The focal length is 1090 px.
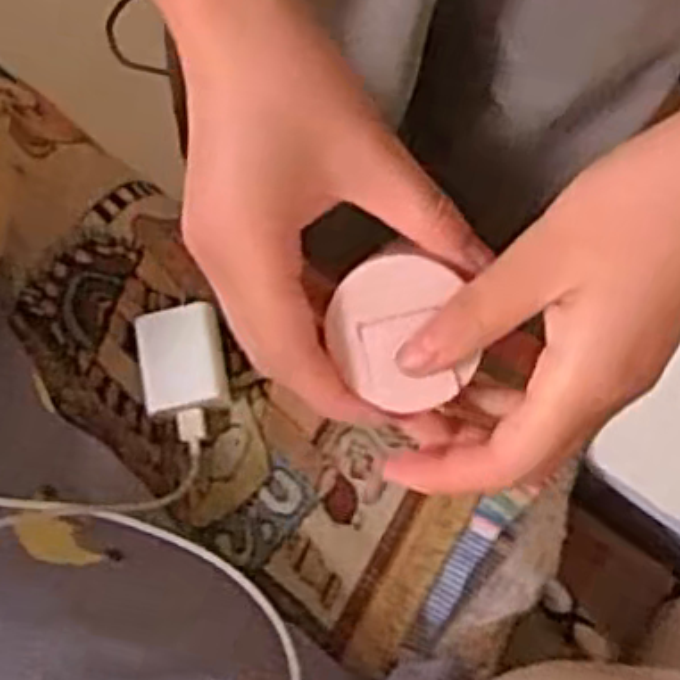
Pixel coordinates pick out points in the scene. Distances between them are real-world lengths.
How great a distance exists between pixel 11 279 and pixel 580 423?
429mm

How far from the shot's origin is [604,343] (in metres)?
0.30

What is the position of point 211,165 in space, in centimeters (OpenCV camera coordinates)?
(-3.9, -5.3, 32.8)

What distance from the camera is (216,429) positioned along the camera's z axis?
0.62 metres

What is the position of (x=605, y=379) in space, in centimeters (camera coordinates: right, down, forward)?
(7.5, 1.1, 30.9)

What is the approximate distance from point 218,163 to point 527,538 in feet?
1.09

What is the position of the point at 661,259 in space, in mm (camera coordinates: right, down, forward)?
(88, -22, 298)

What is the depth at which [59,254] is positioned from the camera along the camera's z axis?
662 millimetres

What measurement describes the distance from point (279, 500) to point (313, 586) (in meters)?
0.05

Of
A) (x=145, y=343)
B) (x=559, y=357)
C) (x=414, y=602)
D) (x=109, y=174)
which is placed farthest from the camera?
(x=109, y=174)

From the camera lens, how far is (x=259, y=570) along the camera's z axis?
0.59 m

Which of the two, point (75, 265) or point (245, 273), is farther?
point (75, 265)

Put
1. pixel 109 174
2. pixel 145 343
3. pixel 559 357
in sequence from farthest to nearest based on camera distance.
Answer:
pixel 109 174, pixel 145 343, pixel 559 357

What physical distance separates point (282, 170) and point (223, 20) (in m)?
0.05

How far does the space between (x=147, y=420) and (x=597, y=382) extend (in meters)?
0.37

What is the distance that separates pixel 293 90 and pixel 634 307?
116 millimetres

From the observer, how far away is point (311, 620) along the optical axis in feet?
1.87

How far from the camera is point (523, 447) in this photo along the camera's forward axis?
318mm

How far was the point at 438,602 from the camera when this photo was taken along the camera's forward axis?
1.850 feet

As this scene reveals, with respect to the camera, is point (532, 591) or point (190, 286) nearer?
point (532, 591)

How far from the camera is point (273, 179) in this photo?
32.3 cm

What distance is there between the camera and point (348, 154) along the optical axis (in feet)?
1.06

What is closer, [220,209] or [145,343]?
[220,209]
